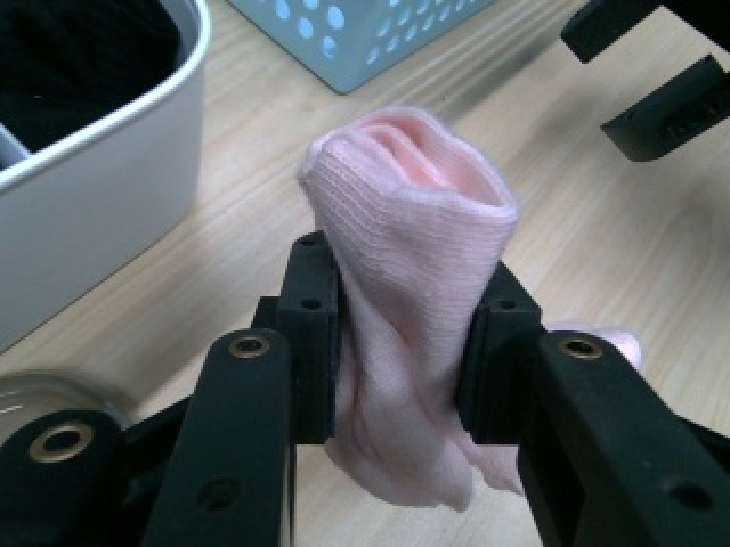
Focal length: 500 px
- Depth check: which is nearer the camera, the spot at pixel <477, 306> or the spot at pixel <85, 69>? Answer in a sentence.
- The nearer to the camera, of the spot at pixel <477, 306> and the spot at pixel <85, 69>, is the spot at pixel <477, 306>.
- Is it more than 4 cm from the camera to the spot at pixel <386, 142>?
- yes
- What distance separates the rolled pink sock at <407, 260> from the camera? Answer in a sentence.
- The depth at the rolled pink sock at <407, 260> is 8.0 cm.
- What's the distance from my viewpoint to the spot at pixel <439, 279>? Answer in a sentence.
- The z-distance from the camera to the spot at pixel <439, 279> is 8.0 cm.
